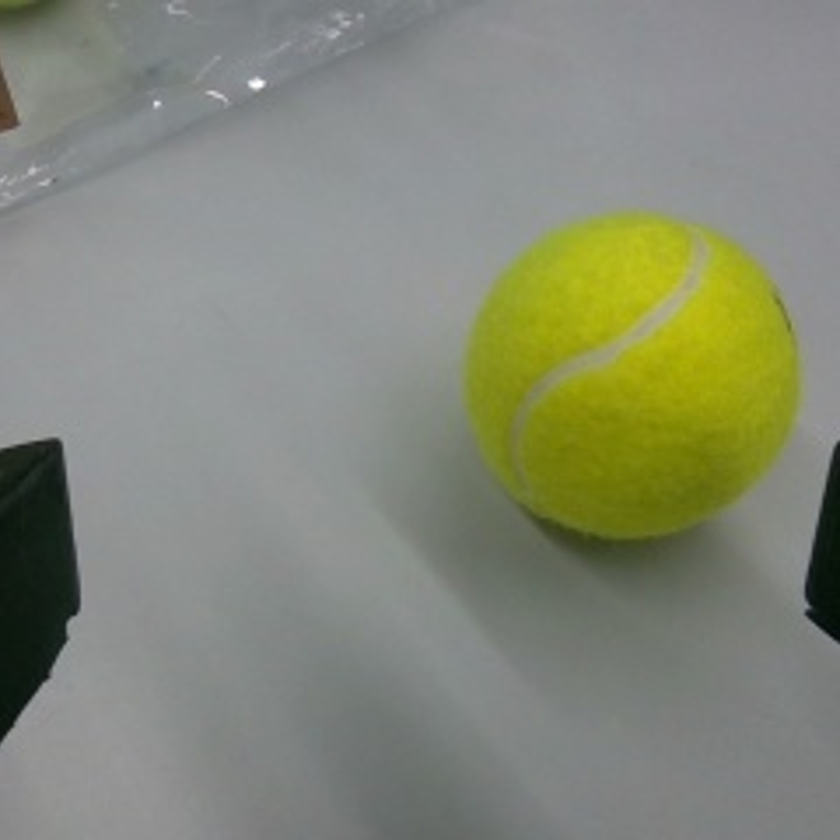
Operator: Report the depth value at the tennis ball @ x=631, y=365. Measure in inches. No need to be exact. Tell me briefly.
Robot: That's 5 inches.
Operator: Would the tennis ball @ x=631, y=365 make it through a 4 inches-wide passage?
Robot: yes
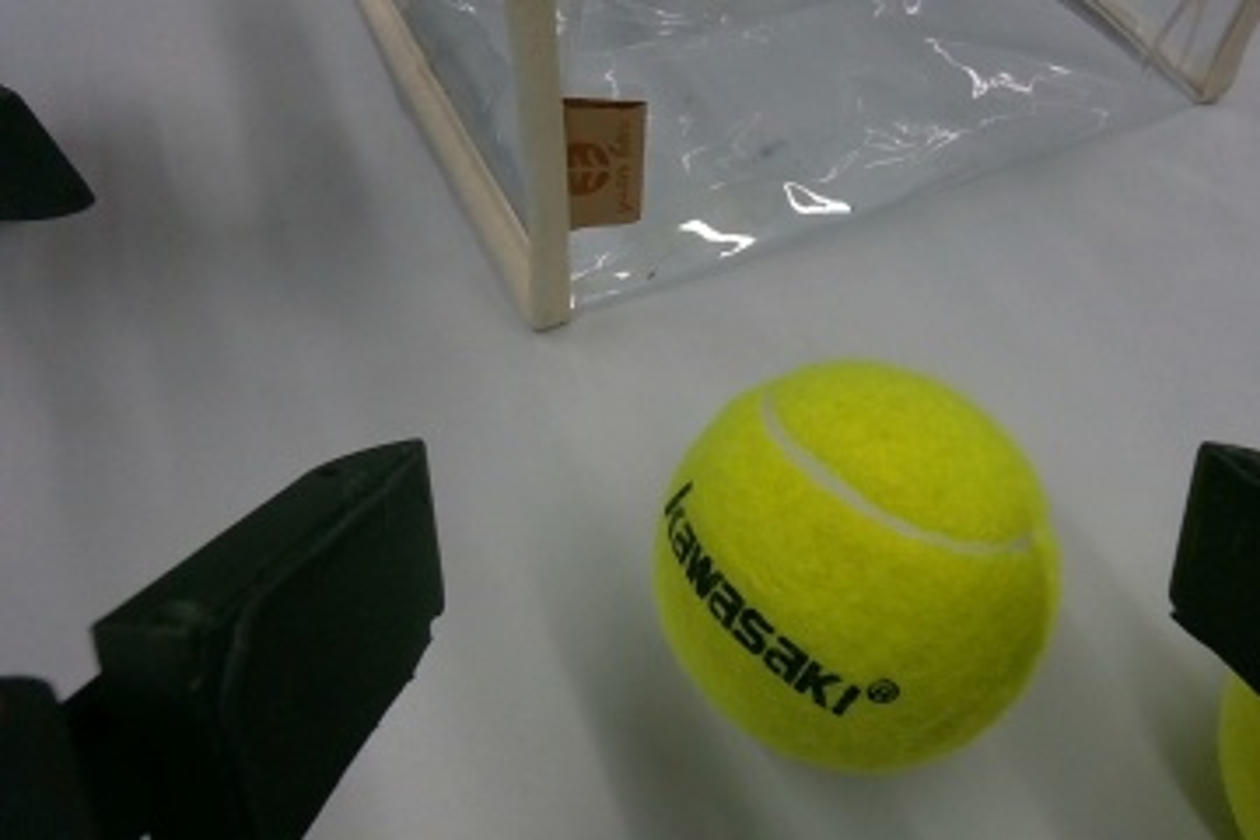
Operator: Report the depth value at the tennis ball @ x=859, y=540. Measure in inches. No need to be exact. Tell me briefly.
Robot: That's 4 inches.
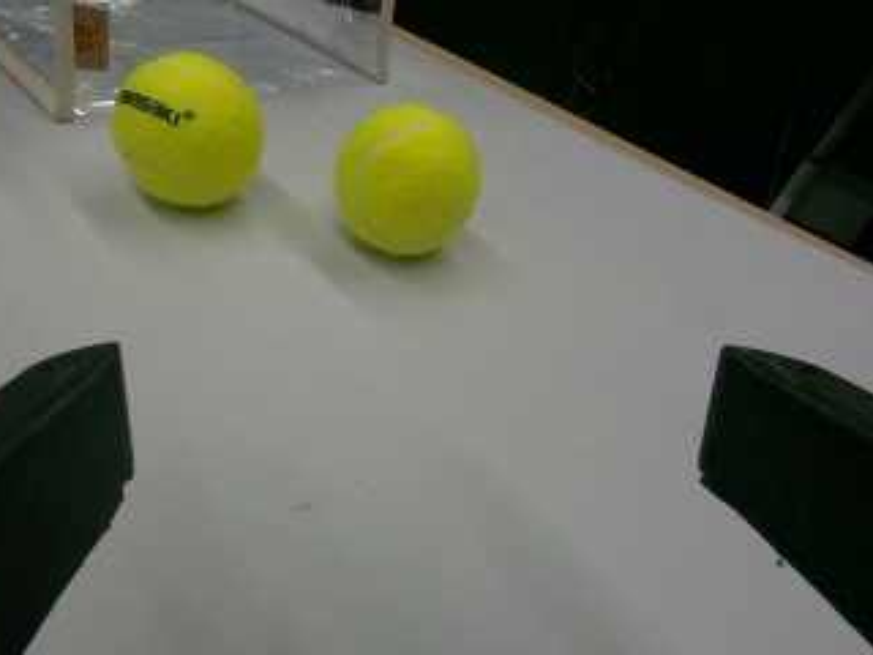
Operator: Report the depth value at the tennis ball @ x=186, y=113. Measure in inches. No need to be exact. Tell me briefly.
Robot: That's 9 inches.
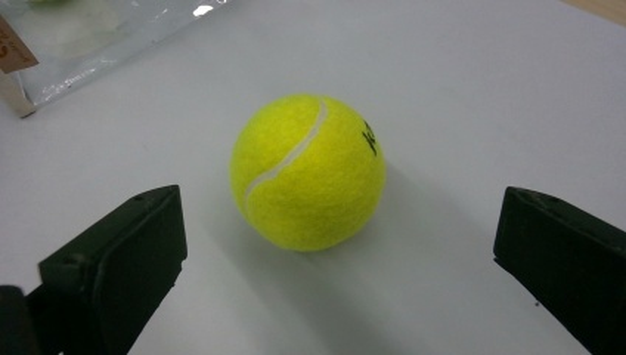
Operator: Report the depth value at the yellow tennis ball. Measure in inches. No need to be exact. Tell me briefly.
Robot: That's 4 inches.
